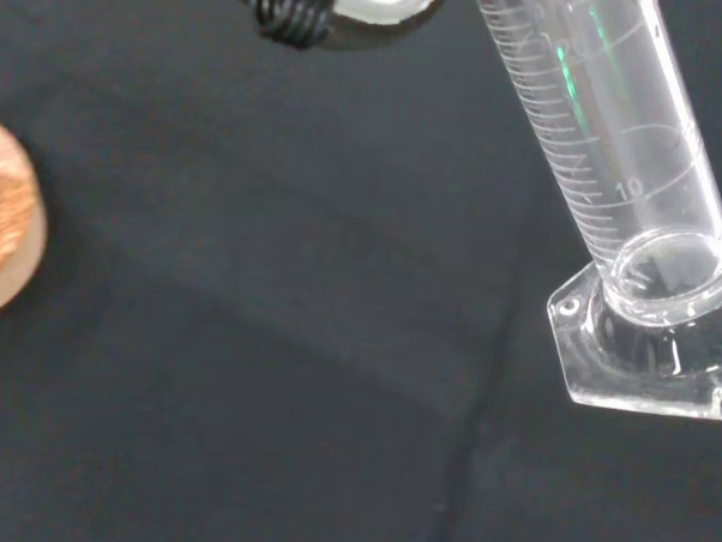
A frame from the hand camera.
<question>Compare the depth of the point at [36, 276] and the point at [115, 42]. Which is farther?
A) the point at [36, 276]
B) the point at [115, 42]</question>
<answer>B</answer>
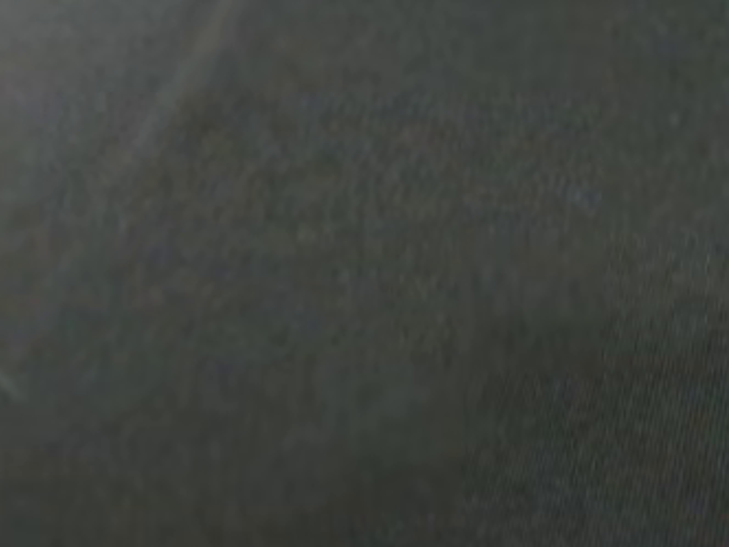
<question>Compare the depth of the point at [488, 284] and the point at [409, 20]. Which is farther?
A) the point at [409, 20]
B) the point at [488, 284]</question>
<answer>A</answer>
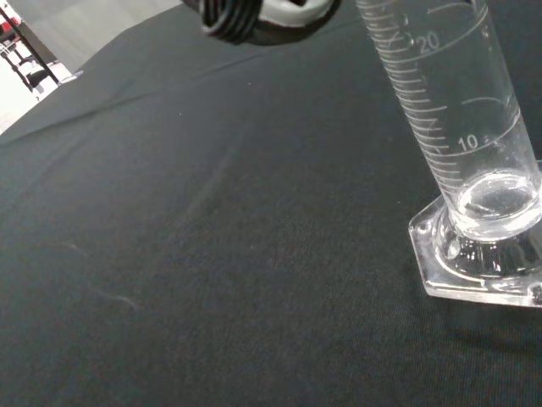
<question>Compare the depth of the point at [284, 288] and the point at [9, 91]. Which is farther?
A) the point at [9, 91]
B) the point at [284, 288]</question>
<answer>A</answer>
